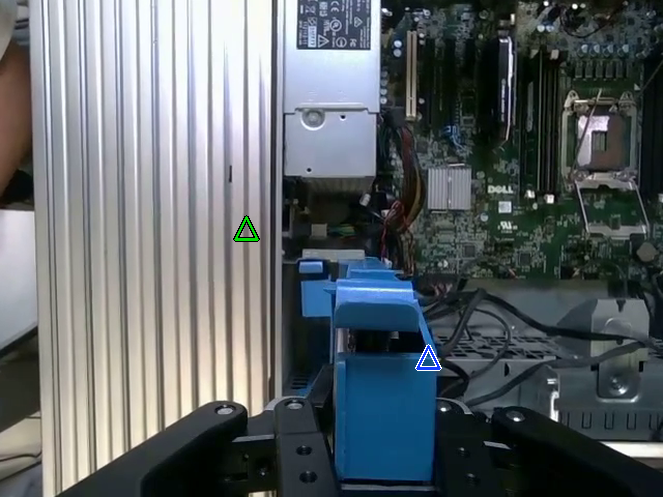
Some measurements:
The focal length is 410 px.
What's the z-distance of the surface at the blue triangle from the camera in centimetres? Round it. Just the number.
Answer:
10
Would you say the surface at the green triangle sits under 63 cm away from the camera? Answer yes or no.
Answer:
Yes.
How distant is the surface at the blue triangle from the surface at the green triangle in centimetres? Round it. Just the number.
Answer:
36
